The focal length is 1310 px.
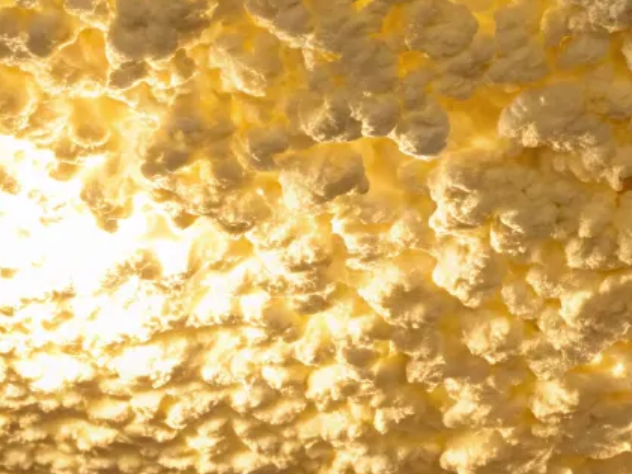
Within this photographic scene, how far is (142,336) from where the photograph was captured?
5.35 ft

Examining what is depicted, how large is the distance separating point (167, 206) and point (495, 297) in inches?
15.5

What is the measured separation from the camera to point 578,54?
1241 millimetres

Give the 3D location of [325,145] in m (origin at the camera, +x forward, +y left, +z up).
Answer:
(1.34, -0.01, 0.09)

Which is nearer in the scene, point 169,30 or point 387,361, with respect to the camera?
point 169,30

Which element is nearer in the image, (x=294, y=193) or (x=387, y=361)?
(x=294, y=193)

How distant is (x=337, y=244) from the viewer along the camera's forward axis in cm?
148

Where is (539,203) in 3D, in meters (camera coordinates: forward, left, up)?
(1.36, -0.23, 0.03)

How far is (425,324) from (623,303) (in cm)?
23

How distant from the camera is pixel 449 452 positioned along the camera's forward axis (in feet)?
5.74

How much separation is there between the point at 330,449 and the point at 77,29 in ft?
2.50

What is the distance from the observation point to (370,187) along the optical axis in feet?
4.60

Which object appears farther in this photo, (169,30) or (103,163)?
(103,163)

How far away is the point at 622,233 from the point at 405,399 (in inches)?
16.1

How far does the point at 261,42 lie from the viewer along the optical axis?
1.25m

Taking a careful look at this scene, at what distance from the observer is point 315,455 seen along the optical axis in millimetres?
1803

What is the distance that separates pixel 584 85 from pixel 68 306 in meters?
0.69

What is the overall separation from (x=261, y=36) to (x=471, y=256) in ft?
1.14

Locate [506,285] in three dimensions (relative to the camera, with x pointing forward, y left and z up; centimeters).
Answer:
(148, -21, -6)

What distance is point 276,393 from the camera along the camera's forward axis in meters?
1.68

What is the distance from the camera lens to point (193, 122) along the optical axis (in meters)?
1.30
